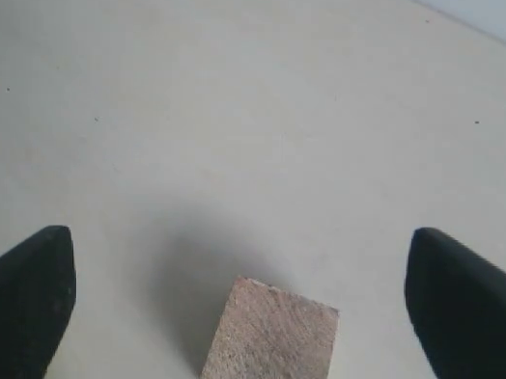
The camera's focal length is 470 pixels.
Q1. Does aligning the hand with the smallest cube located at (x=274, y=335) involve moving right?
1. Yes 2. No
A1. 1

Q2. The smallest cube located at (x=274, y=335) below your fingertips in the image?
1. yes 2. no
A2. 1

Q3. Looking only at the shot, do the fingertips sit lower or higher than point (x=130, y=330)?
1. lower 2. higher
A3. 2

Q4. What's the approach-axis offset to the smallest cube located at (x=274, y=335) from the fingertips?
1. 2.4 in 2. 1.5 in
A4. 1

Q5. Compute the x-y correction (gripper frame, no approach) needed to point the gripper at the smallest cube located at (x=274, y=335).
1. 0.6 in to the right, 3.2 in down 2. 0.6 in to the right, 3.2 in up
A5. 1

